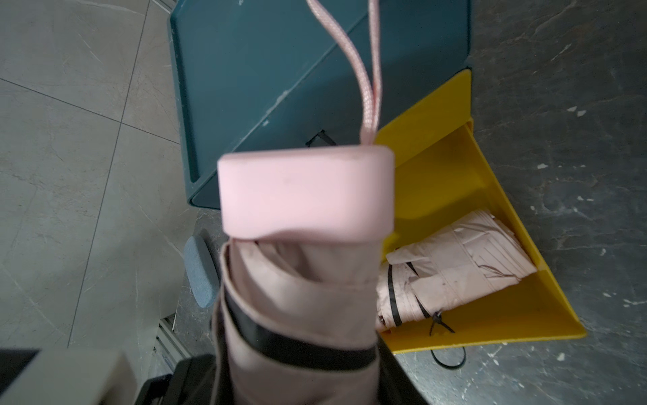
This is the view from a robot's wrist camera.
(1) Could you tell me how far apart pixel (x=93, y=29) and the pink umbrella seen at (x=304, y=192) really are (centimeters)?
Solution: Approx. 65.5 cm.
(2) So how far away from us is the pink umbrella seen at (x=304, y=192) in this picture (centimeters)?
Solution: Approx. 5.6 cm.
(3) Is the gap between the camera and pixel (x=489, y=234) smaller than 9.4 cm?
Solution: No.
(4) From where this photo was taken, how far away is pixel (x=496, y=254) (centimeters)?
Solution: Approx. 19.2 cm.
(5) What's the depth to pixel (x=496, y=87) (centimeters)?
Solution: Approx. 25.0 cm.
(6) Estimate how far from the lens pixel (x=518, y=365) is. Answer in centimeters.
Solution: Approx. 20.9 cm.
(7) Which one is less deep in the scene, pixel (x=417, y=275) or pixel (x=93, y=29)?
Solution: Pixel (x=417, y=275).
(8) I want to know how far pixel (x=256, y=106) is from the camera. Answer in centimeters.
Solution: Approx. 12.9 cm.
